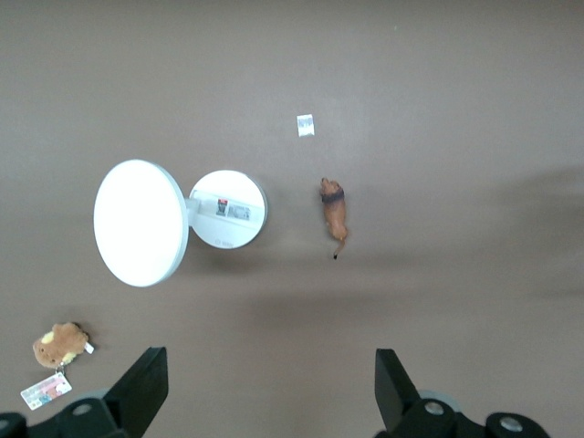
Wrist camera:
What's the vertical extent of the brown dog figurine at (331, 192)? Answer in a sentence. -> The brown dog figurine at (331, 192) stands 64 mm high.
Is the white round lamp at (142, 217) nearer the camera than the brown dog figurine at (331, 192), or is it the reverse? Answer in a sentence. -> Depth-wise, of the white round lamp at (142, 217) and the brown dog figurine at (331, 192), the nearer is the white round lamp.
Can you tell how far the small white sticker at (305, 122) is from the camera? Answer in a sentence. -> In this image, the depth of the small white sticker at (305, 122) is roughly 539 mm.
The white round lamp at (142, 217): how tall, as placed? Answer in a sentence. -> As it sits, the white round lamp at (142, 217) is 253 mm tall.
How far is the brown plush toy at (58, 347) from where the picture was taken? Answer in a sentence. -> The brown plush toy at (58, 347) has a depth from the camera of 562 mm.
